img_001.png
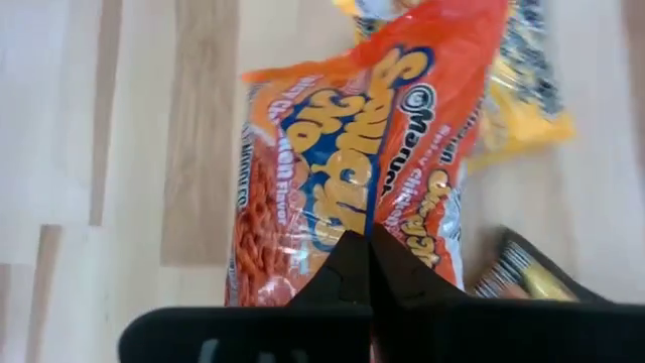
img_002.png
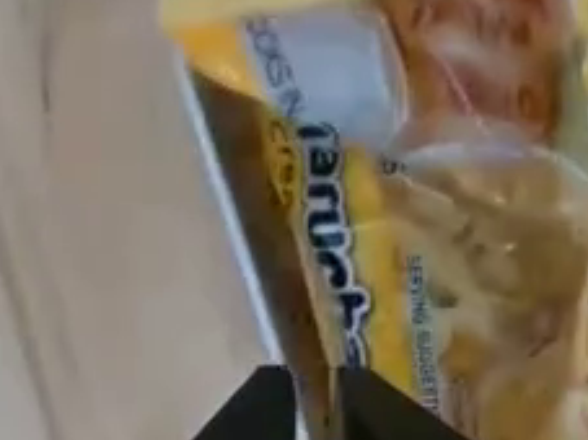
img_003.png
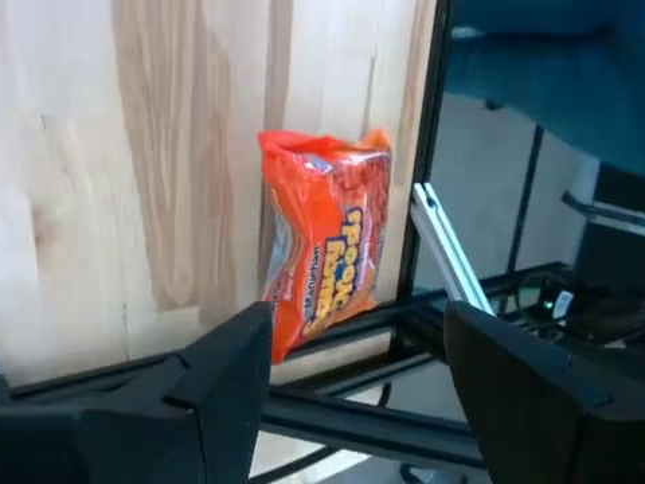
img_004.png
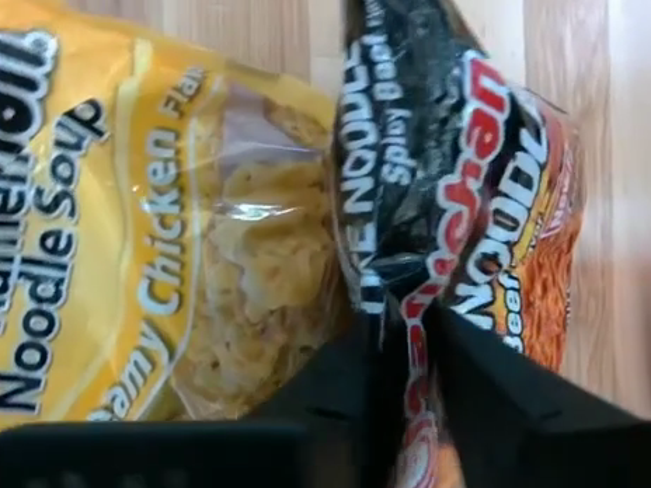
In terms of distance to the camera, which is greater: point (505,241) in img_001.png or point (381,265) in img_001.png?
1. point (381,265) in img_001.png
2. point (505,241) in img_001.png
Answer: 2. point (505,241) in img_001.png
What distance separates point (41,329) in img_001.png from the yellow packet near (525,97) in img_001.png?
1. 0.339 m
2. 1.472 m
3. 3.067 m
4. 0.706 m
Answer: 1. 0.339 m
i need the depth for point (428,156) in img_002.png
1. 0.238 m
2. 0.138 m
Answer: 2. 0.138 m
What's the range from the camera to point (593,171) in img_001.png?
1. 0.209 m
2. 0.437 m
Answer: 1. 0.209 m
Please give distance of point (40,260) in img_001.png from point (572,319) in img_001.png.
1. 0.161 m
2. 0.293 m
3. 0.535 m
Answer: 2. 0.293 m
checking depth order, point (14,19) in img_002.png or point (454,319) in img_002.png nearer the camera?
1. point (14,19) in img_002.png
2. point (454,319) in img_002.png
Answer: 2. point (454,319) in img_002.png
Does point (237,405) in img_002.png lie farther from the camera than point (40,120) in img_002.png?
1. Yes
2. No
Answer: 2. No
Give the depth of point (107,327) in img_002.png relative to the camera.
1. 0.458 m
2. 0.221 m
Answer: 2. 0.221 m
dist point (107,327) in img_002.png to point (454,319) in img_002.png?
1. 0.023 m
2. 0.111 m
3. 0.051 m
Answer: 2. 0.111 m
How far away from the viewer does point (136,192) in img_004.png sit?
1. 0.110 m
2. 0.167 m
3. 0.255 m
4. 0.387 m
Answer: 1. 0.110 m
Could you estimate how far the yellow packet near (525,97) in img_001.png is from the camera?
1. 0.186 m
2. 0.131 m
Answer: 1. 0.186 m
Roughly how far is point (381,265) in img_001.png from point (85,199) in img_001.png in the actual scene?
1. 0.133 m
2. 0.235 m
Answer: 2. 0.235 m
